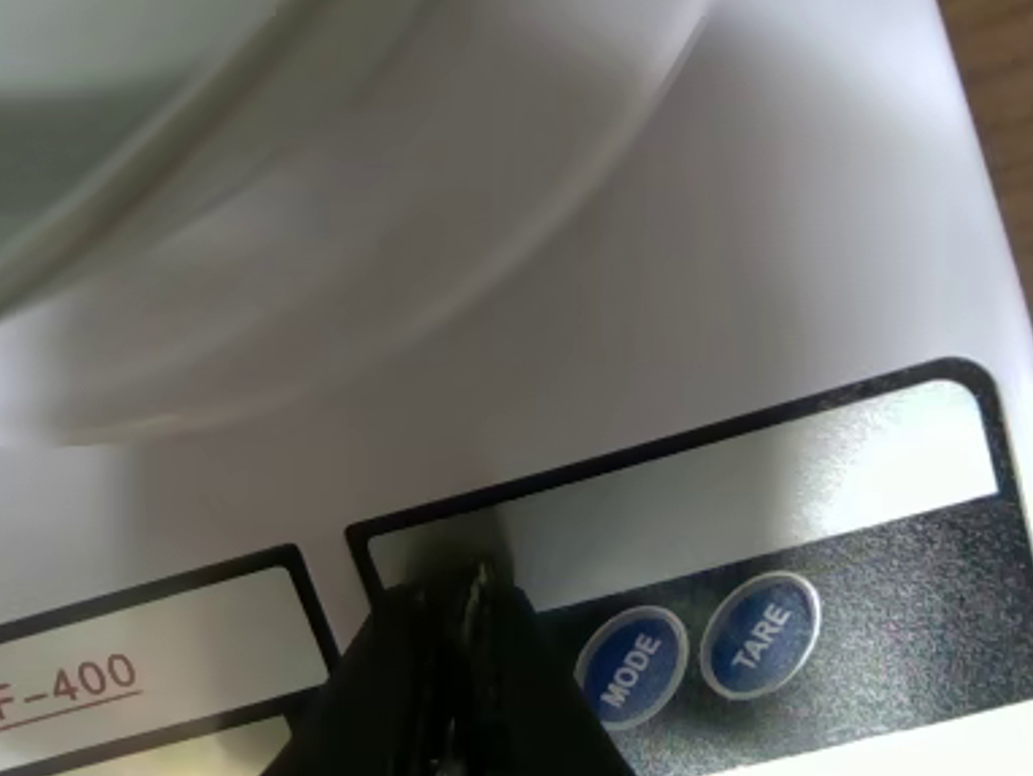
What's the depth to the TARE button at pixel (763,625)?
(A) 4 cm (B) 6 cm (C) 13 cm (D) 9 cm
(D) 9 cm
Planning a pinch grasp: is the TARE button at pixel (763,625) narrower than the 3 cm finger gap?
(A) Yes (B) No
(A) Yes
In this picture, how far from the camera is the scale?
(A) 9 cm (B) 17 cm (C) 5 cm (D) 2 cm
(A) 9 cm
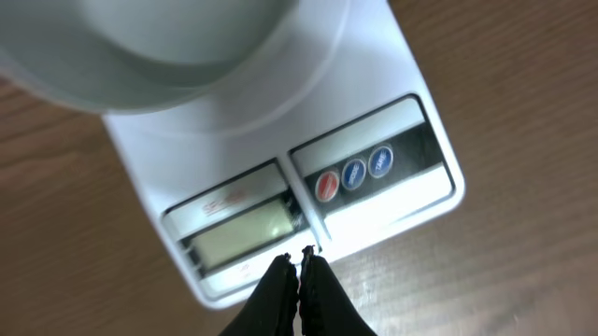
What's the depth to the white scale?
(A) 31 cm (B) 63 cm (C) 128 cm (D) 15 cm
(D) 15 cm
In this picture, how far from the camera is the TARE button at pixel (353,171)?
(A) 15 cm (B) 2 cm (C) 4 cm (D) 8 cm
(A) 15 cm
